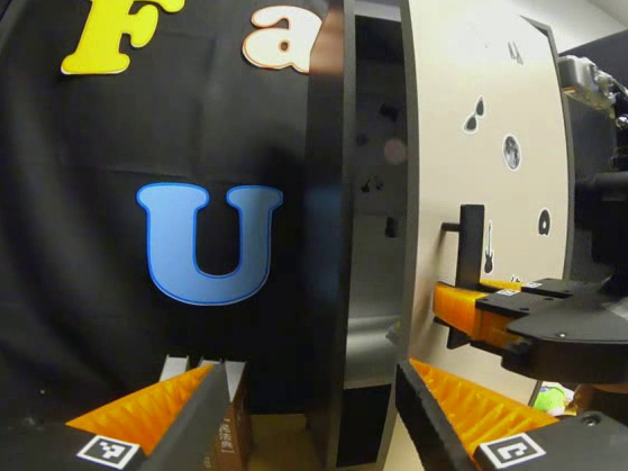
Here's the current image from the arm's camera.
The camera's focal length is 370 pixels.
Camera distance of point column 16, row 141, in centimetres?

60.3

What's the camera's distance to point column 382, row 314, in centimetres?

75.6

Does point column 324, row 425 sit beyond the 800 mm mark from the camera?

no

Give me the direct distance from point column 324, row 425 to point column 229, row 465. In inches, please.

7.0

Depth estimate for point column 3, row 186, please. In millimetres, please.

607

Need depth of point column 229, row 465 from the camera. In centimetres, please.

46.3

